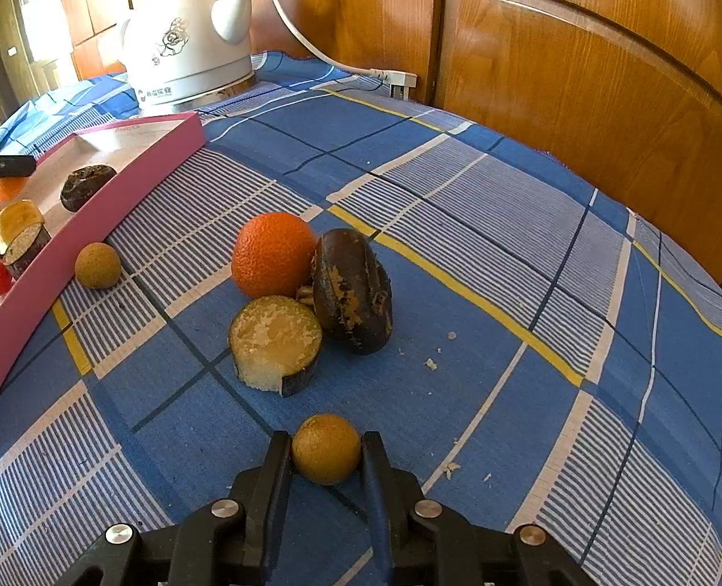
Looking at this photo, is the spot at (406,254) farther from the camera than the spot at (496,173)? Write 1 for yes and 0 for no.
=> 0
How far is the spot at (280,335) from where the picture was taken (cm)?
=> 11.9 centimetres.
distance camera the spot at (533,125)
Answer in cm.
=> 29.9 centimetres.
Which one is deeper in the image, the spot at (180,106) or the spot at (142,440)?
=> The spot at (180,106).
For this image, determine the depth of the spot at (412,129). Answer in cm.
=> 28.1 centimetres.
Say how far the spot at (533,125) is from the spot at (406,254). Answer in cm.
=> 25.0 centimetres.
